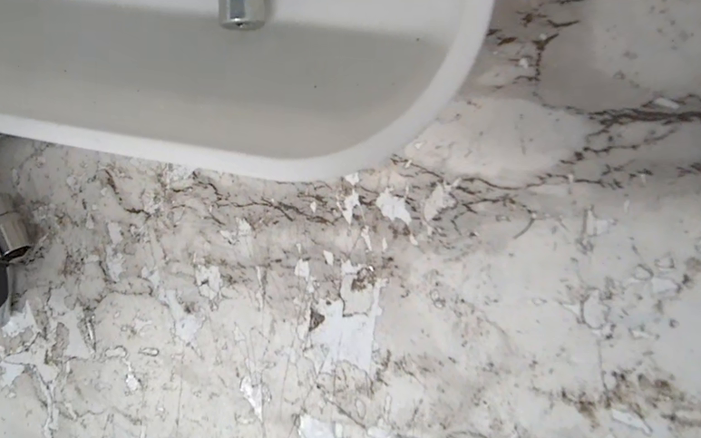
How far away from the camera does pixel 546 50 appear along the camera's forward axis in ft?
0.664

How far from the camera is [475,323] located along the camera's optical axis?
21.7 cm

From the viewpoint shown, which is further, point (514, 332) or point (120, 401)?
point (120, 401)

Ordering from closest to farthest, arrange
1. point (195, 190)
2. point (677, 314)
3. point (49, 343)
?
point (677, 314) → point (195, 190) → point (49, 343)

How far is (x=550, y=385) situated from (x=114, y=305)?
0.163 metres

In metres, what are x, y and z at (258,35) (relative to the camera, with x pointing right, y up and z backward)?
(-0.034, 0.063, -0.217)

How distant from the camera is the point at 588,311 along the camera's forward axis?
0.210 metres

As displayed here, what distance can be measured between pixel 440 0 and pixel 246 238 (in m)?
0.105

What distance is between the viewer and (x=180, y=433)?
24.5 cm

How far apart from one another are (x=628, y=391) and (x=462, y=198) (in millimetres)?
72

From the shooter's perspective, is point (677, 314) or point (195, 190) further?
point (195, 190)

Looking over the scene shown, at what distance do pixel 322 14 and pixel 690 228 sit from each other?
0.130m

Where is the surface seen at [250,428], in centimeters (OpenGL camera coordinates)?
(-3.9, -7.2, -23.9)

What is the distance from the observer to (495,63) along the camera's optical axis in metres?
0.205

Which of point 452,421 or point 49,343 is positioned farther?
point 49,343

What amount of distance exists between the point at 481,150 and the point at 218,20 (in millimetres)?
104

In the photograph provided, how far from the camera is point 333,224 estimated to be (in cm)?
22.3

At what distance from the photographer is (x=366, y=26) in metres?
0.209

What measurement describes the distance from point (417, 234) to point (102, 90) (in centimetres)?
13.3

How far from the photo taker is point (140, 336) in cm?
24.5

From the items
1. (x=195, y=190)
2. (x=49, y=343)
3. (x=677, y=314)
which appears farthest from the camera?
(x=49, y=343)

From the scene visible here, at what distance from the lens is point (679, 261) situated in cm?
20.3

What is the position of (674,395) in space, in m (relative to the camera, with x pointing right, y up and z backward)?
(0.094, -0.047, -0.208)
